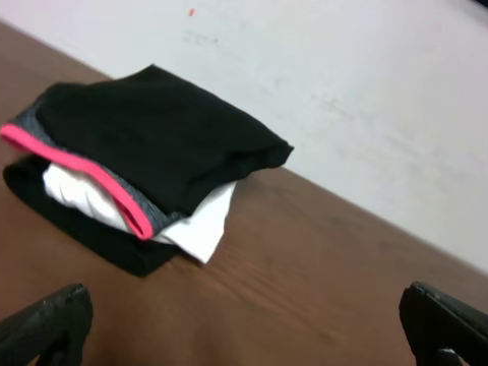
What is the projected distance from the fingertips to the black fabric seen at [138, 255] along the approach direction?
approx. 6.3 inches
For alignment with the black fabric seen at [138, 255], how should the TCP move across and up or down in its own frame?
3.8 inches left; 4.4 inches down
